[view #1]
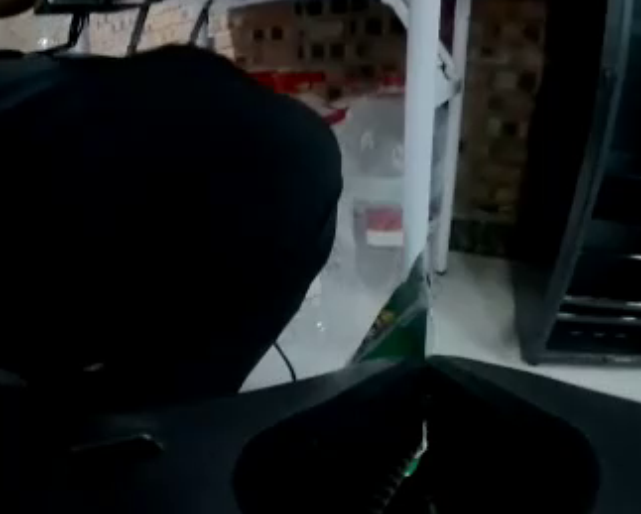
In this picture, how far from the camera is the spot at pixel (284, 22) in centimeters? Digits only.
80.1
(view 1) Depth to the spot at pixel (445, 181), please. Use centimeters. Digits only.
69.4
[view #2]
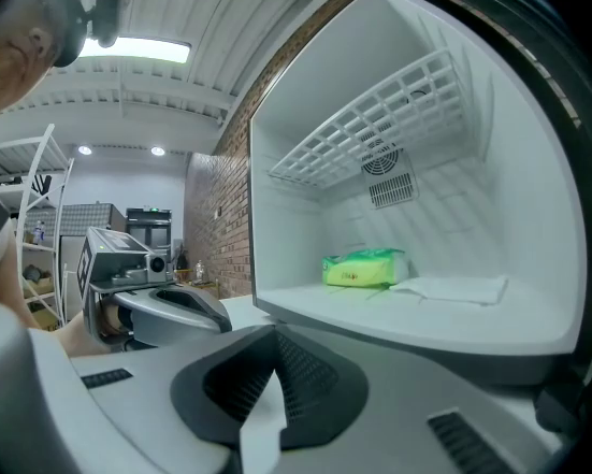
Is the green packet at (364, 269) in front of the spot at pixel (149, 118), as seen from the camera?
Yes.
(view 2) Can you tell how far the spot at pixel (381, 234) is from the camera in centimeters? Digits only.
31.3
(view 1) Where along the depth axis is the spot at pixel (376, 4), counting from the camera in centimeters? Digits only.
64.2
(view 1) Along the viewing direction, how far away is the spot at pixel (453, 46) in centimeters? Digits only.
52.5
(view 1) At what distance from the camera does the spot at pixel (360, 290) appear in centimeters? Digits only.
81.7
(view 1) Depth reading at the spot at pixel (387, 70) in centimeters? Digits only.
72.3
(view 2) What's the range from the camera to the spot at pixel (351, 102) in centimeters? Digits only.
17.6
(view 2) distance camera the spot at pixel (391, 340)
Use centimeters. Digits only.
11.6
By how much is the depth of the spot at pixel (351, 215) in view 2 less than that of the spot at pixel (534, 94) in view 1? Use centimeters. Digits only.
18.5
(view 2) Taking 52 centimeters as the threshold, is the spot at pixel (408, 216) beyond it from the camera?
No.
